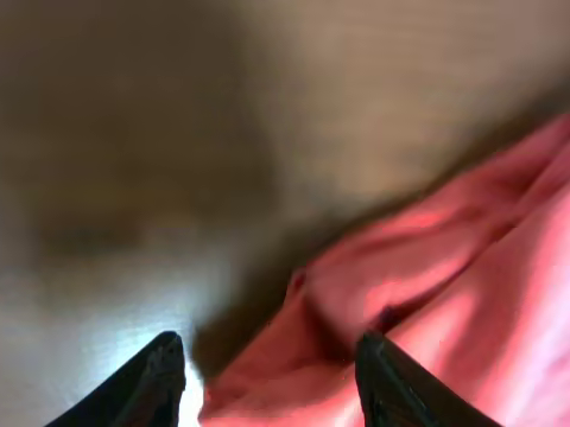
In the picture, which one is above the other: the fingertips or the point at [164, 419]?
The fingertips.
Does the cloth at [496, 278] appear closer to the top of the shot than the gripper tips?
Yes.
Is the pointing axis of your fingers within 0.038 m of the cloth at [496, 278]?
No.
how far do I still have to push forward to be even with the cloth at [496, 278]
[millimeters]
53 mm.
